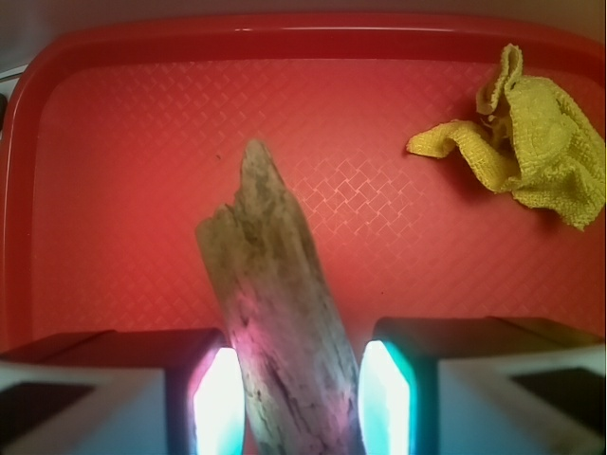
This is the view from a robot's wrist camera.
In camera coordinates, the spot at x=193, y=67 has a depth of 182 millimetres.
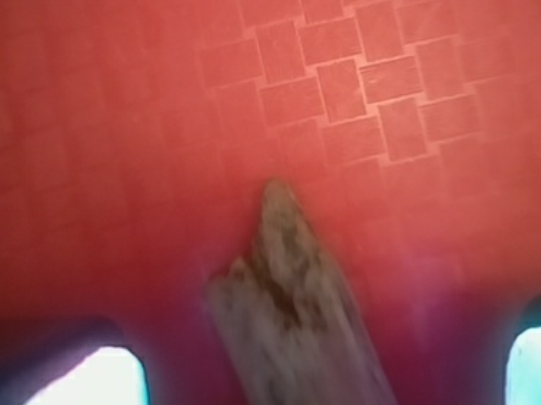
In camera coordinates, the spot at x=245, y=10 has a depth of 75 millimetres.
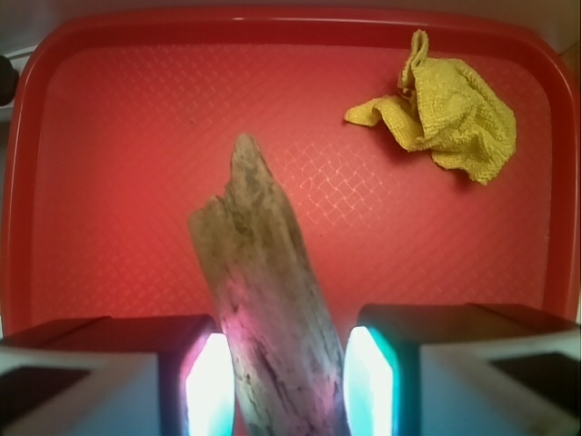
In camera coordinates, the spot at x=138, y=306 has a depth of 210 millimetres.
